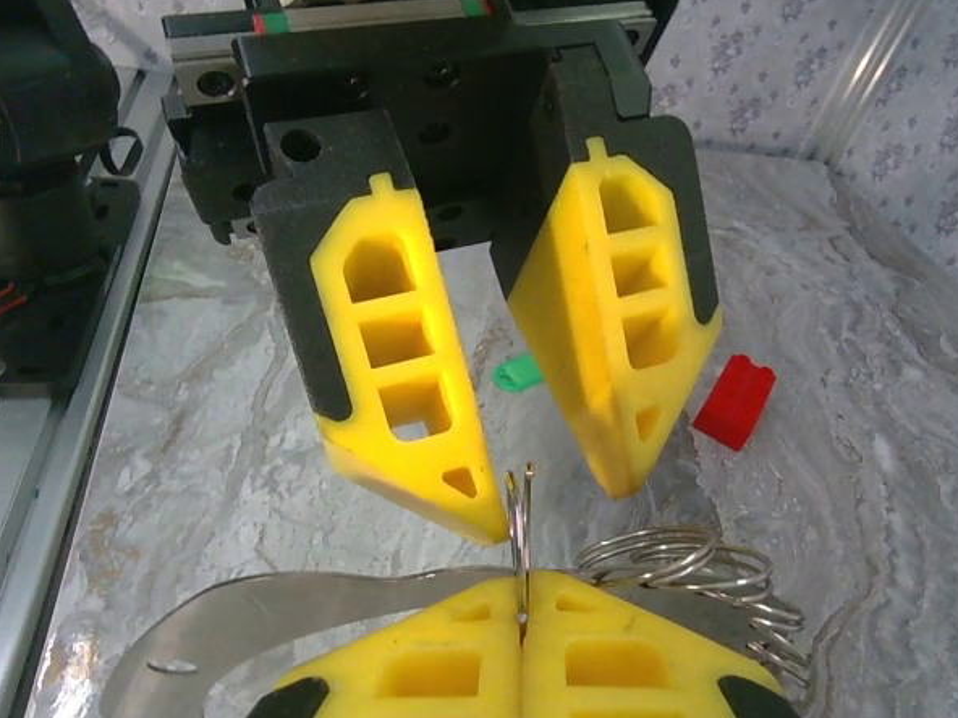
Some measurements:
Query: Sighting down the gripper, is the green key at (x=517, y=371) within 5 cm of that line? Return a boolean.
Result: False
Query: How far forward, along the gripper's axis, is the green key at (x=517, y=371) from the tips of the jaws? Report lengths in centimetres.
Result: 27.9 cm or so.
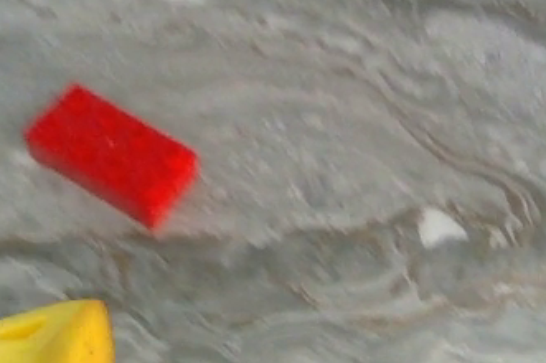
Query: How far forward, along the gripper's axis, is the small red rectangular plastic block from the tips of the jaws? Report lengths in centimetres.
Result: 15.0 cm or so.
